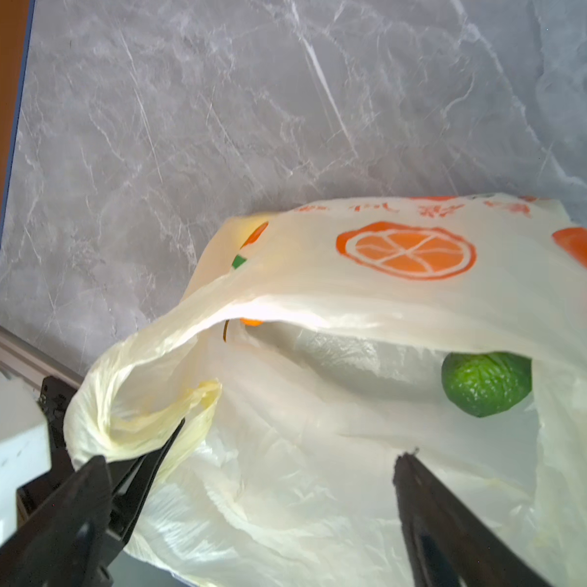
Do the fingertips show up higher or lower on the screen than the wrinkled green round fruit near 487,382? Lower
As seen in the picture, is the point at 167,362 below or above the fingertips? Above
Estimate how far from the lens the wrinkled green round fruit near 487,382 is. 0.269 meters
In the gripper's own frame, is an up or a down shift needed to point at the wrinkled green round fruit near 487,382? Down
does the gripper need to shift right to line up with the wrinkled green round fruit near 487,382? Yes
